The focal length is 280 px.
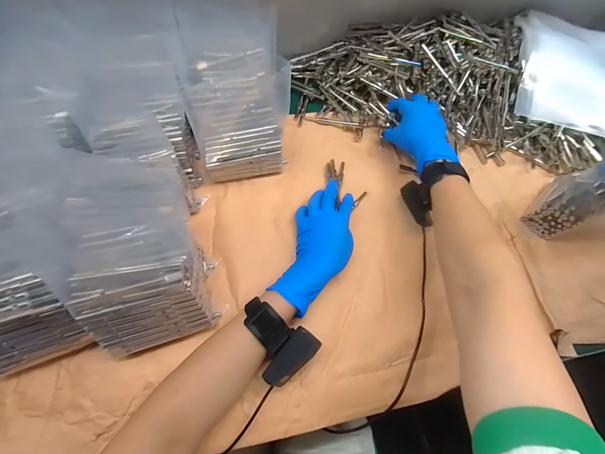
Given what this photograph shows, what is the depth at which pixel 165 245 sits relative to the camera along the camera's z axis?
12.41 inches

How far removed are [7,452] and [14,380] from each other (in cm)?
7.0

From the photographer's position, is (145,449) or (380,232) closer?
(145,449)

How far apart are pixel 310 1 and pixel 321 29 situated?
0.164 ft

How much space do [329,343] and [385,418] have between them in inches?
9.63

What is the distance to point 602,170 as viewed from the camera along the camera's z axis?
14.33 inches

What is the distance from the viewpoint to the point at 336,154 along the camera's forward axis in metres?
0.49

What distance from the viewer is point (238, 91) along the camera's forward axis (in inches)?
16.39

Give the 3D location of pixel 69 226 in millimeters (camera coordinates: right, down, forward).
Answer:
(-263, -1, 316)

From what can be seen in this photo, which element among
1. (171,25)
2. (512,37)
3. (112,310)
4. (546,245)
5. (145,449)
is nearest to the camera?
(145,449)

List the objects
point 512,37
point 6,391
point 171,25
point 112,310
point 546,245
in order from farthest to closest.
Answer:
point 512,37, point 546,245, point 171,25, point 6,391, point 112,310

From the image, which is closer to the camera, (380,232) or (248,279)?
(248,279)

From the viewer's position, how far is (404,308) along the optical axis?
0.39m

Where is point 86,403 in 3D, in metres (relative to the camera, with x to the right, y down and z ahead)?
(-0.246, 0.202, 0.320)

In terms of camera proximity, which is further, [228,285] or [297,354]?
[228,285]

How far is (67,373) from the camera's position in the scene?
33.2 centimetres

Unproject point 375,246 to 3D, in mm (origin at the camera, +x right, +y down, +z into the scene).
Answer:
(112, 30, 431)

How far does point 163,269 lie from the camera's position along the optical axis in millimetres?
302

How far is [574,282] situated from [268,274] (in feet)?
1.48

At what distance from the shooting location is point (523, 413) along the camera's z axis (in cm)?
18.6

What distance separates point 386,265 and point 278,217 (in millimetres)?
181

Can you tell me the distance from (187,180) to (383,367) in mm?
374

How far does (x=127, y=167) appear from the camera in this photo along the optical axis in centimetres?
33.5
